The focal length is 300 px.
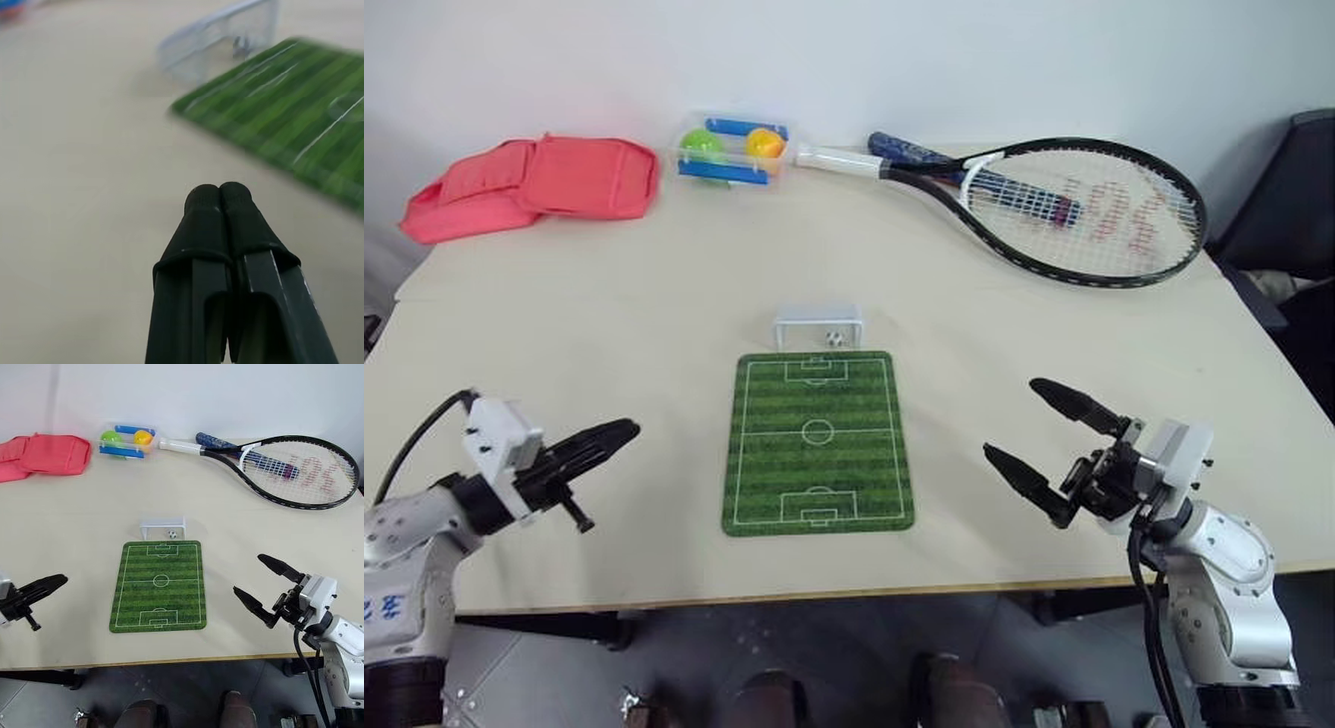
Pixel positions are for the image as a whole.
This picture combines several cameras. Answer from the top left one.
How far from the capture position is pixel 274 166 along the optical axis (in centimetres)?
18.4

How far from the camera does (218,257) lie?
2.43 inches

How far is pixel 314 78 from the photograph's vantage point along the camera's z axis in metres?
0.255

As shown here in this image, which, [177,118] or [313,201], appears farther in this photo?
[177,118]

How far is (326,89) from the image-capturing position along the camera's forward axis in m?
0.241

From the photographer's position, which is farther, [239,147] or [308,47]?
[308,47]

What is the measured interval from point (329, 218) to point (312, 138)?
0.068m

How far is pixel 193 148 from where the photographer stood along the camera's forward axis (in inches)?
8.14

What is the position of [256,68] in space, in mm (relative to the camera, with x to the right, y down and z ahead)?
(71, -107, 279)

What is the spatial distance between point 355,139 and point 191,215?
166 millimetres

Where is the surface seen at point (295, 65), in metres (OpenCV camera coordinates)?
(0.106, -0.110, 0.275)

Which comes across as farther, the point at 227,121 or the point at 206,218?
the point at 227,121

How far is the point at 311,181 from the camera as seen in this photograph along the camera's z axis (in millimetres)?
171

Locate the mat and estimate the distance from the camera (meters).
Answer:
[333,129], 0.202 meters

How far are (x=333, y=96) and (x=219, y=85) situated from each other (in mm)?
95

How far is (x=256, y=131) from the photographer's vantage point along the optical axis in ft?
0.692

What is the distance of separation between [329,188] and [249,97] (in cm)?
11.1

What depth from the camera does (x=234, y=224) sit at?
0.233 ft
